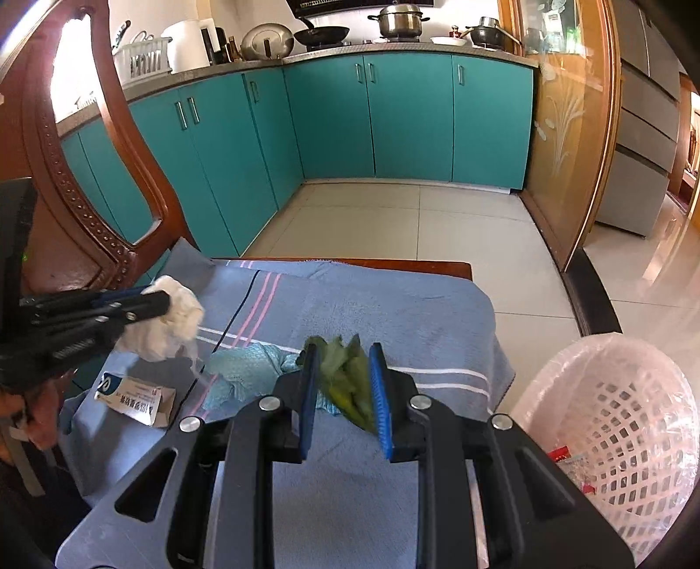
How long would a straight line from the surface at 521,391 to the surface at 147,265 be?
84.6 centimeters.
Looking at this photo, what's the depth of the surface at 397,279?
28.6 centimeters.
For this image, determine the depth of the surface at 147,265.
29.0 centimeters.
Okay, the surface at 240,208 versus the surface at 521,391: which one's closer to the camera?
The surface at 521,391.
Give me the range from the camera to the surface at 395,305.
26.1 centimeters.
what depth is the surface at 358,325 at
25.3 centimeters.
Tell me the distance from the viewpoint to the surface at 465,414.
17.4 centimeters.
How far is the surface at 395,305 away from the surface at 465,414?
12.5 centimeters.
